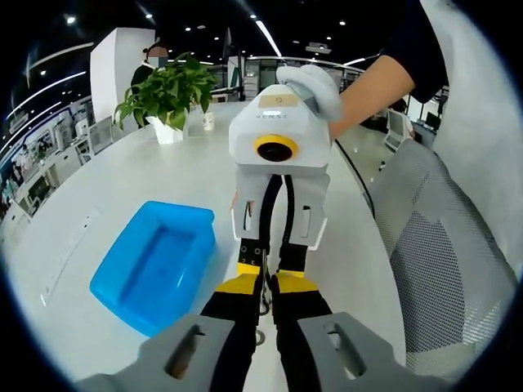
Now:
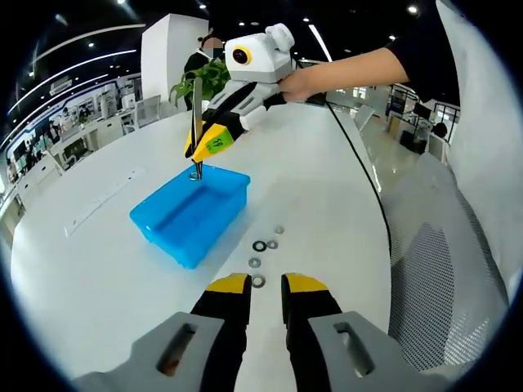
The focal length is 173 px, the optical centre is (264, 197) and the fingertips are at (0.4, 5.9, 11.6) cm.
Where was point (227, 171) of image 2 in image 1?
[185, 207]
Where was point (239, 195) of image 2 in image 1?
[203, 234]
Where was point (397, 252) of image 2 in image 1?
[389, 242]
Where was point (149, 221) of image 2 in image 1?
[112, 290]
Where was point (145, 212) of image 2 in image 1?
[104, 280]
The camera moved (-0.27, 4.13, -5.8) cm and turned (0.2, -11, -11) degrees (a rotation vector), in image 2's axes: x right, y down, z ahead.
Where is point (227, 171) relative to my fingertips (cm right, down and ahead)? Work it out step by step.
Same point in image 1: (185, 207)
Lens distortion: small
Corrected for the turn = (185, 207) rotated by (-0.2, 11, 11) degrees = (222, 196)
Shift in y = 196 - 171 = 25 px
Pixels from centre = 196 - 197 = -1 px
Depth = (focal length × move down - pixels from centre × move ahead) / shift = (173 × 4.13 - (-1) × (-5.8)) / 25 = (714.49 - 5.8) / 25 = 708.69 / 25 = 28.3 cm
Right of the camera ≈ -6.2 cm
Down from the camera ≈ -4.2 cm
Offset = (right, down, depth) - fingertips = (-6.2, -4.2, 28.3) - (0.4, 5.9, 11.6) = (-6.6, -10.1, 16.7) cm
Between the fingers? no
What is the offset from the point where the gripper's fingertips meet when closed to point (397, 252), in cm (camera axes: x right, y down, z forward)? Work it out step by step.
Same point in image 1: (389, 242)
Lens distortion: too large to triangulate
Estimated depth ≈ 22.7 cm
Right of the camera ≈ 23.5 cm
Down from the camera ≈ 9.9 cm
Offset = (right, down, depth) - fingertips = (23.5, 9.9, 22.7) - (0.4, 5.9, 11.6) = (23.1, 4.0, 11.1) cm
Between the fingers? no
